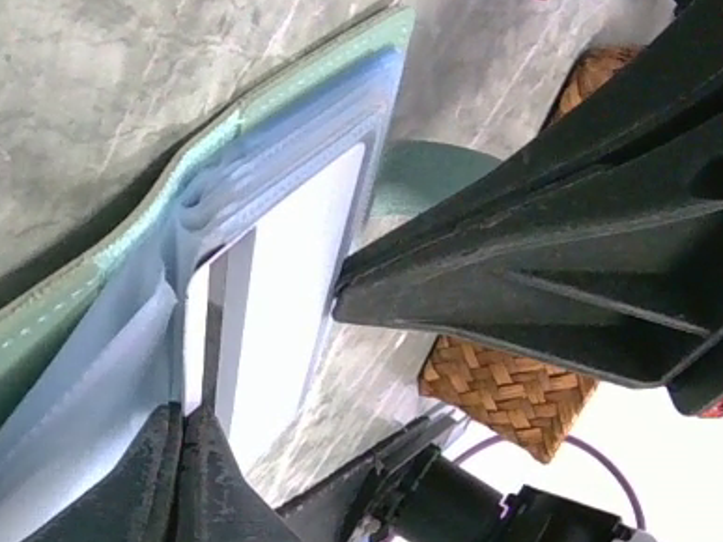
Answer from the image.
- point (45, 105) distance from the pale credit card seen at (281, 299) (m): 0.074
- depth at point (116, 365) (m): 0.121
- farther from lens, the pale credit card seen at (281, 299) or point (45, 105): pale credit card seen at (281, 299)
